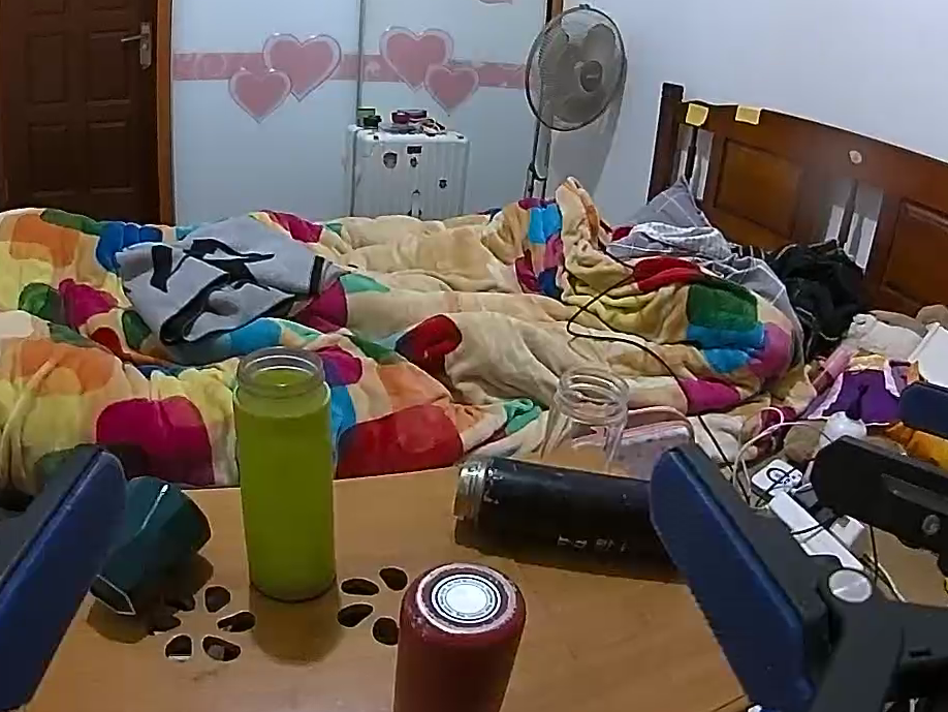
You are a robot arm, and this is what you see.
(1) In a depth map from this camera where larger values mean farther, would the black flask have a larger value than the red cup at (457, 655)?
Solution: Yes.
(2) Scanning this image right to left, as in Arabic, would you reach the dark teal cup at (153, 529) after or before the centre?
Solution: After.
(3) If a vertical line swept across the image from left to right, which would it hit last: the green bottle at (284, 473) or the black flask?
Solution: The black flask.
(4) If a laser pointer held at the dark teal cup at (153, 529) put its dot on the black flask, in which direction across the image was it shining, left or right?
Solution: Right.
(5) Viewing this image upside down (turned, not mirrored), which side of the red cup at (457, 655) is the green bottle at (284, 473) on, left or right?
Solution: Right.
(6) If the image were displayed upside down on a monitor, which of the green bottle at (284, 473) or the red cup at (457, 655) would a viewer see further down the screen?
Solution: The green bottle.
